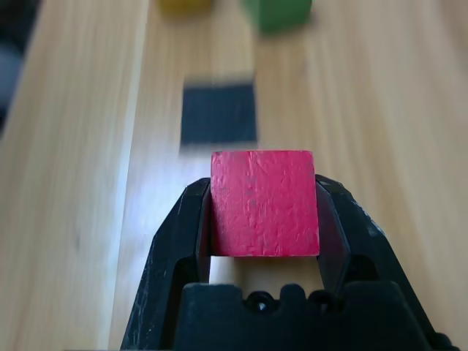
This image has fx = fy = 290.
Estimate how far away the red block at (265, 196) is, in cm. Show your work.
Actual size ≈ 4.1 cm
Edge pixels: (265, 150), (265, 256)
Size in pixels = 256 - 150 = 106 px
Depth = focal length × actual size / size in pixels = 290 × 4.1 / 106 = 11.2 cm
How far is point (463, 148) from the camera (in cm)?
16.7
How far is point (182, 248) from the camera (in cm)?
8.2
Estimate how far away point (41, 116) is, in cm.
19.9
